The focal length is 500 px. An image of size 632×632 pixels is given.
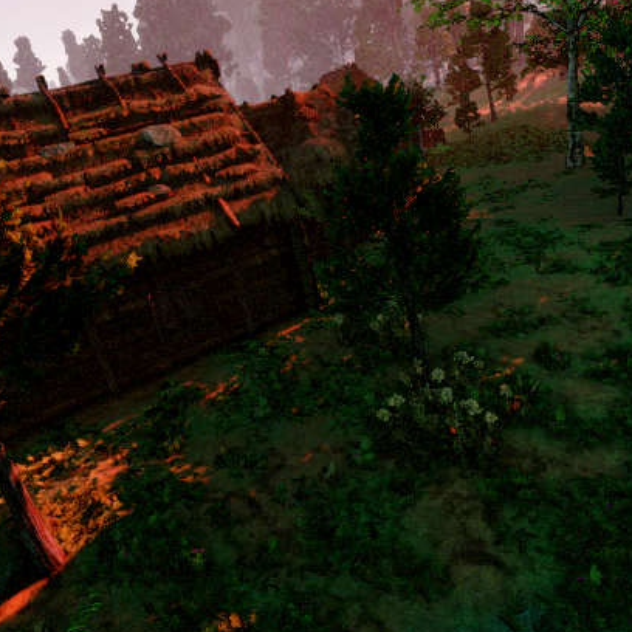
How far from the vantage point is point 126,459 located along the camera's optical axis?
993cm

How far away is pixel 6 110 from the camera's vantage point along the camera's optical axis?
41.3 feet

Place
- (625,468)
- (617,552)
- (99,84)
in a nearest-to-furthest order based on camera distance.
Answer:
(617,552), (625,468), (99,84)

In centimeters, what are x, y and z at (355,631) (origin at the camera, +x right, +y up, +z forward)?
(43, -368, 617)

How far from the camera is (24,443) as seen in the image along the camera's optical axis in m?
11.4

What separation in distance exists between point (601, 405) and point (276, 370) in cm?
655

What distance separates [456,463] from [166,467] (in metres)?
5.36

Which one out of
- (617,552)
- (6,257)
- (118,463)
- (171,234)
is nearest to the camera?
(617,552)

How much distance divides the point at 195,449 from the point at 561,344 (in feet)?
26.5

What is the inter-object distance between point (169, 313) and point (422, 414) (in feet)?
24.0

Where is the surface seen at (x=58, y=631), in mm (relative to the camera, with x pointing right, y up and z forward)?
(-3243, -3907, 6256)

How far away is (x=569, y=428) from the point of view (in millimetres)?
8586

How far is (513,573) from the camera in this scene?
6504 millimetres

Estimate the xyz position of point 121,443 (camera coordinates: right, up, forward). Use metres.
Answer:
(-4.23, -2.73, 10.62)

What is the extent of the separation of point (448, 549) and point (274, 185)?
9.91 metres

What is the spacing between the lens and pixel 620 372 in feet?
32.1

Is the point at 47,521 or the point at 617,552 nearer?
the point at 617,552

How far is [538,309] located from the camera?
12920mm

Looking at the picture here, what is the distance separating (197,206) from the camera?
12716 millimetres

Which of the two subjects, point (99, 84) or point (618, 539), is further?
point (99, 84)

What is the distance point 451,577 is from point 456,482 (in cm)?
166

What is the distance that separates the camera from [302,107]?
19.1 metres

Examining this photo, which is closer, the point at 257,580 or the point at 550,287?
the point at 257,580
